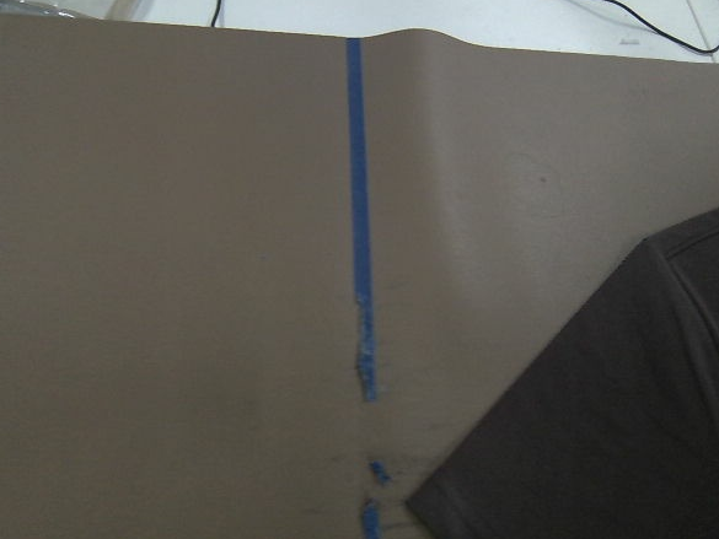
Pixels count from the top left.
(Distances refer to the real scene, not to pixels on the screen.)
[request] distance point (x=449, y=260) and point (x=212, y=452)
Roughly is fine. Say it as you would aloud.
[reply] sixteen centimetres
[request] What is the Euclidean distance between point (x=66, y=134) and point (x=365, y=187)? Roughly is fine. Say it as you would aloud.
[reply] eighteen centimetres
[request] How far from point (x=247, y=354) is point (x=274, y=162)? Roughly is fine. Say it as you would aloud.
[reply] twelve centimetres
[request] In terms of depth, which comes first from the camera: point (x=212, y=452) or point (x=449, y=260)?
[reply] point (x=212, y=452)
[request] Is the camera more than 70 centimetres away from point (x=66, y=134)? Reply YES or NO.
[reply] NO
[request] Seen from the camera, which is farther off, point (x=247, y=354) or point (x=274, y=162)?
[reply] point (x=274, y=162)
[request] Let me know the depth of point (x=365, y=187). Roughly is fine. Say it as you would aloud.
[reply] thirty-four centimetres
